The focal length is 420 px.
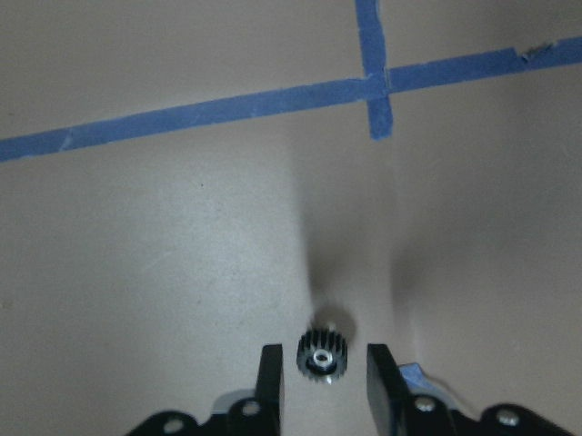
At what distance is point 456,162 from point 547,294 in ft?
0.228

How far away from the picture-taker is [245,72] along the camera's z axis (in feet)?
0.586

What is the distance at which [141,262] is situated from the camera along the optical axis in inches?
7.76

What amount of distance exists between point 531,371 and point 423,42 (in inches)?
5.86

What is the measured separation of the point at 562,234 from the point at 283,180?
0.119 meters

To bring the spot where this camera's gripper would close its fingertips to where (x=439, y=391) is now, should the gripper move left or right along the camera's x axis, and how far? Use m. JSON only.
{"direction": "right", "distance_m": 0.055}

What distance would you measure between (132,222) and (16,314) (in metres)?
0.079

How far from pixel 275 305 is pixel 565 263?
0.410ft

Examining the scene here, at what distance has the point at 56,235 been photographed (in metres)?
0.200

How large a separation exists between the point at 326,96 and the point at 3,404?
8.86 inches

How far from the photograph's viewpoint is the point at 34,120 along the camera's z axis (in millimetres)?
192

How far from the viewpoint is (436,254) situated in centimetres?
18.2

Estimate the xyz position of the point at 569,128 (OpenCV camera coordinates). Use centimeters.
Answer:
(11.1, -3.6, 16.9)

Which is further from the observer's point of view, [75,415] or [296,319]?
[75,415]

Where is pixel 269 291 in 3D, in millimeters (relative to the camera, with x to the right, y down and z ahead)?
(-11, 33, 193)

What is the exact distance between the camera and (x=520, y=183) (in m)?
0.174

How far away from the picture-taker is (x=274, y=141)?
0.596ft

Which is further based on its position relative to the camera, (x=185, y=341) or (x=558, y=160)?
(x=185, y=341)

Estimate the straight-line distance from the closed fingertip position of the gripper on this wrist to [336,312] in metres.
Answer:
0.035

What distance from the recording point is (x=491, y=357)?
0.613ft

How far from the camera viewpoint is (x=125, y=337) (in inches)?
8.03

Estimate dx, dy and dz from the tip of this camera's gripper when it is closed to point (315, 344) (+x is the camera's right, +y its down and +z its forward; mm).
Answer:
(-2, -2, 24)

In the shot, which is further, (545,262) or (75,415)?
(75,415)

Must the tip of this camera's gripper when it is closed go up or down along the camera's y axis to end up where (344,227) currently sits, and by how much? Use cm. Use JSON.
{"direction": "up", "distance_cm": 5.3}

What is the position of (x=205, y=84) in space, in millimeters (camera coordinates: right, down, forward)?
(-37, -57, 181)
